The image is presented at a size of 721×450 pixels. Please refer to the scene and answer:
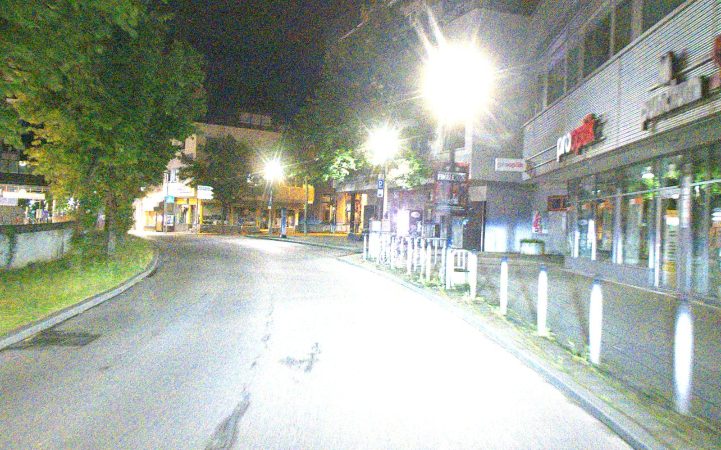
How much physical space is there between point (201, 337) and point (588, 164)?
1347 cm

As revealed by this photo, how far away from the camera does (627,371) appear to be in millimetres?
7106

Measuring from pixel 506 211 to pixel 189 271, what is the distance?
1825cm

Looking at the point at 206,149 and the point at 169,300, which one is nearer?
the point at 169,300

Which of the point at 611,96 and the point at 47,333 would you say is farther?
the point at 611,96

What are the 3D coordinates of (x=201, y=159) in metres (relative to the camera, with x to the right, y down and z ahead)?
(-14.62, -5.74, 67.31)

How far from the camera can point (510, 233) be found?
34931 millimetres

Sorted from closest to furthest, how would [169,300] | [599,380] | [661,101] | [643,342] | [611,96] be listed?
[599,380], [643,342], [661,101], [169,300], [611,96]

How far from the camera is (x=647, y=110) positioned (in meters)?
13.1

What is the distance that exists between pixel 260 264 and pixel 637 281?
12176 mm

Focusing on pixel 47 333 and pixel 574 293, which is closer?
pixel 47 333

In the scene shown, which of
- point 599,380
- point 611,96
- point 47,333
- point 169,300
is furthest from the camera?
point 611,96

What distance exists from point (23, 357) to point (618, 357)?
6544 mm

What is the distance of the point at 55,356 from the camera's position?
8342 millimetres

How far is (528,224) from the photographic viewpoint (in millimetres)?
35267

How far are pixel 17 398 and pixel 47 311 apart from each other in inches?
184

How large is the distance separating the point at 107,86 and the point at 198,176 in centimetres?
4784

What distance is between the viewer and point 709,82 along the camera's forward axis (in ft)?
35.3

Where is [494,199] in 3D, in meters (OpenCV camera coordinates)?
(6.41, -1.16, 34.66)

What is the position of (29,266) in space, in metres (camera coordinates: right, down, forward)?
(-8.41, 1.01, 18.85)

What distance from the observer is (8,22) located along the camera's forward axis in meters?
8.88

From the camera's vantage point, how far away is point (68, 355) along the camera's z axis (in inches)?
331

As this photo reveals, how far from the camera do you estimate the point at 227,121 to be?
69.1 m
